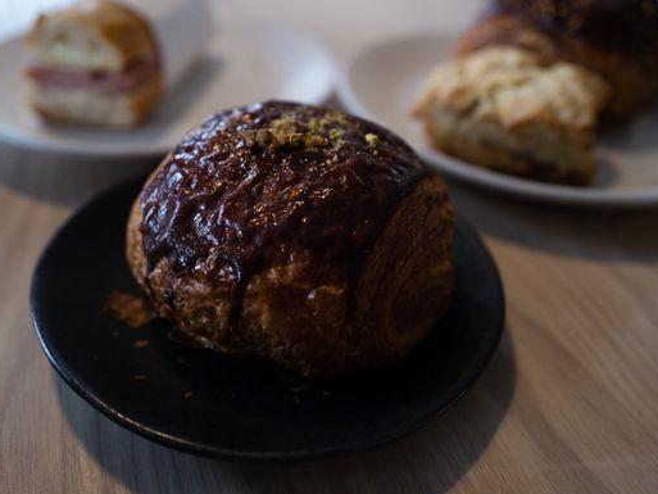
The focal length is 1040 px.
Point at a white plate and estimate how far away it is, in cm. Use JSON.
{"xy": [177, 110], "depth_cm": 54.0}
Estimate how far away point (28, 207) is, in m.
0.470
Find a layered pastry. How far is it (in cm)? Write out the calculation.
Position in the image: (294, 240)
Endpoints: (132, 212), (450, 266)
Span in the image = sqrt((450 - 132)^2 + (266 - 212)^2) = 323 px
Real span: about 11.0 cm
Depth = focal length * real span / span in the image = 1040 * 11.0 / 323 = 35.4 cm
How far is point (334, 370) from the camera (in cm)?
35.4
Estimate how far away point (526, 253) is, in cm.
45.5
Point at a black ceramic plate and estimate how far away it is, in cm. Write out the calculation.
Position in the image: (235, 385)
Endpoints: (35, 327), (466, 389)
Span in the image = sqrt((466 - 35)^2 + (389 - 327)^2) = 435 px
Real span: about 14.8 cm
Depth = focal length * real span / span in the image = 1040 * 14.8 / 435 = 35.4 cm
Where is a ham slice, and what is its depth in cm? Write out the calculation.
Position in the image: (92, 77)
Endpoints: (30, 78), (154, 72)
Span in the image = sqrt((154 - 30)^2 + (78 - 72)^2) = 124 px
Real span: about 6.2 cm
Depth = focal length * real span / span in the image = 1040 * 6.2 / 124 = 52.0 cm
